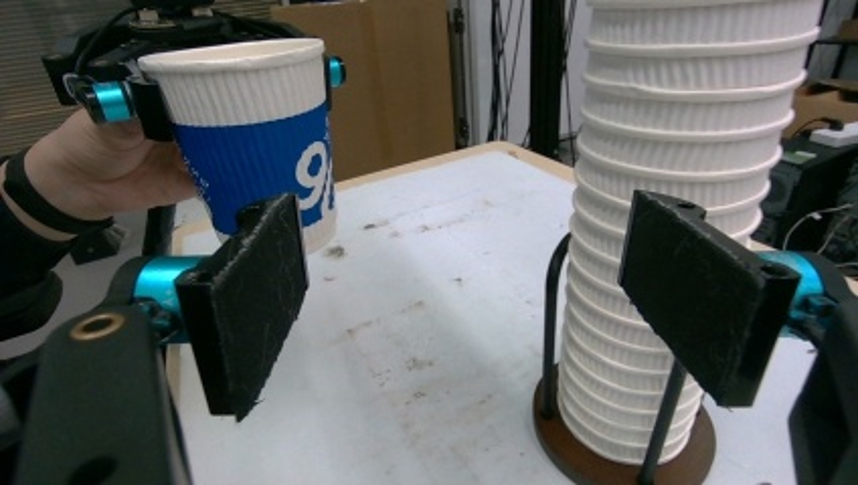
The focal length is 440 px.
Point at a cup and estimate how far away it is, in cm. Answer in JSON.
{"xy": [241, 89], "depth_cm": 15.9}
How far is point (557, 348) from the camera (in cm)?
34.5
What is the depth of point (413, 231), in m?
0.534
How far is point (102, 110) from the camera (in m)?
0.168
